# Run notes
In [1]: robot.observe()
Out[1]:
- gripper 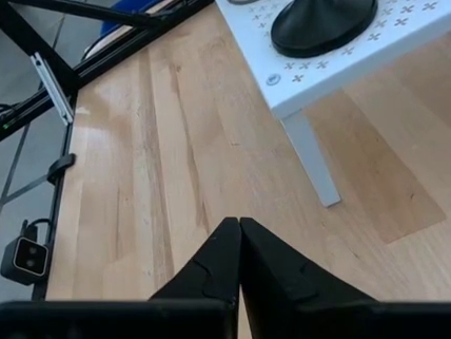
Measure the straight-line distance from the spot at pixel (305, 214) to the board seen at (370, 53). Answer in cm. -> 15.8
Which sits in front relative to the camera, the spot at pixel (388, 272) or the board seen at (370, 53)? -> board seen at (370, 53)
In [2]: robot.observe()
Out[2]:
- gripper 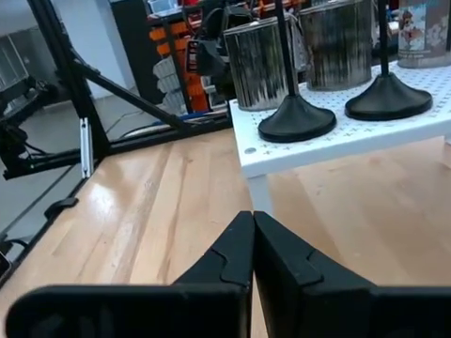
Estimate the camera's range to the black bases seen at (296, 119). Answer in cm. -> 25.4
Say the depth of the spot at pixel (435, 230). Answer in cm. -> 31.2
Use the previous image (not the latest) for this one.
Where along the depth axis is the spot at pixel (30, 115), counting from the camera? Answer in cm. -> 73.8
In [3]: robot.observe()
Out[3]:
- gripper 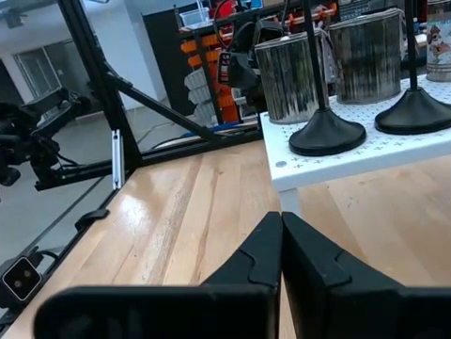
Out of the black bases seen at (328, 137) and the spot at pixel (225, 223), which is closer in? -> black bases seen at (328, 137)
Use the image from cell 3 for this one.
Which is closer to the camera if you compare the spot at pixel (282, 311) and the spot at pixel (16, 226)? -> spot at pixel (282, 311)
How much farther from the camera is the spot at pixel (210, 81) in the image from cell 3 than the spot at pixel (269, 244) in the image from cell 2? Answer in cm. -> 259.0
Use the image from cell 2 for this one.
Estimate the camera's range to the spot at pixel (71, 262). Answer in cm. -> 40.5
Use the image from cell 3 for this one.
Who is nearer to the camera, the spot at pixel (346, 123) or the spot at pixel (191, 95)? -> spot at pixel (346, 123)
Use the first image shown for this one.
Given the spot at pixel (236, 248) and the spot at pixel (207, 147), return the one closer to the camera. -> spot at pixel (236, 248)
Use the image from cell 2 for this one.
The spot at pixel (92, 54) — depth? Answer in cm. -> 469.2
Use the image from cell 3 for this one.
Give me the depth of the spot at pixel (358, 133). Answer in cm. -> 24.9
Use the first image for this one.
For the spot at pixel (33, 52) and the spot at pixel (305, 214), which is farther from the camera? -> spot at pixel (33, 52)
